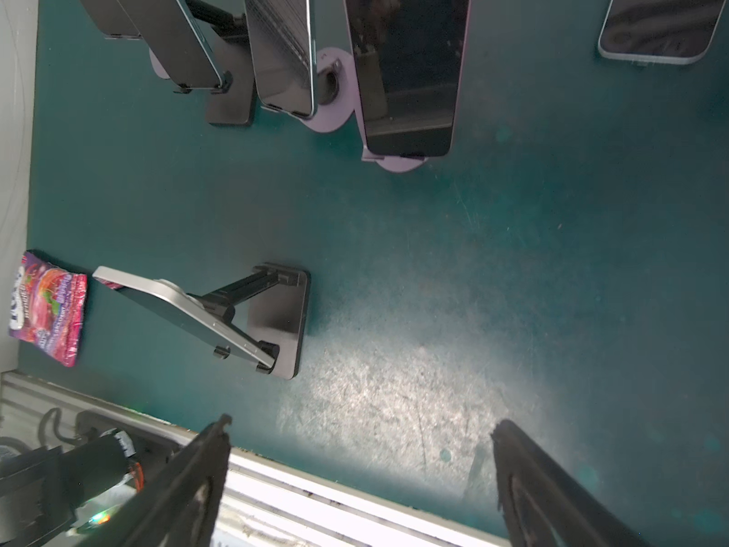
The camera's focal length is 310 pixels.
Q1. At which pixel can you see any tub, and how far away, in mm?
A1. not in frame

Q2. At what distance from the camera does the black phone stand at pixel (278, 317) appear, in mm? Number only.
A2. 346

